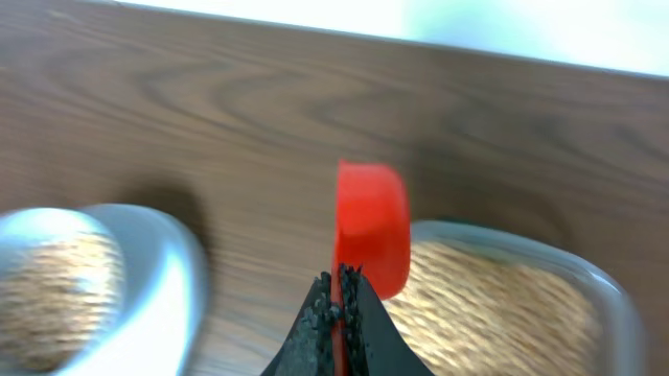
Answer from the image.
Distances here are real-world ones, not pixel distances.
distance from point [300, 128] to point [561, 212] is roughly 10.2 inches
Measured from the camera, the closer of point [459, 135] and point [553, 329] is point [553, 329].
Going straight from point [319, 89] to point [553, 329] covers 11.4 inches.
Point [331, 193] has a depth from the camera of 12.6 inches.
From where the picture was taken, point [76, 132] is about 14.0 inches away.
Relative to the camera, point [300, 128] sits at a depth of 13.6 inches.
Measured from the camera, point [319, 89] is 14.1 inches away.
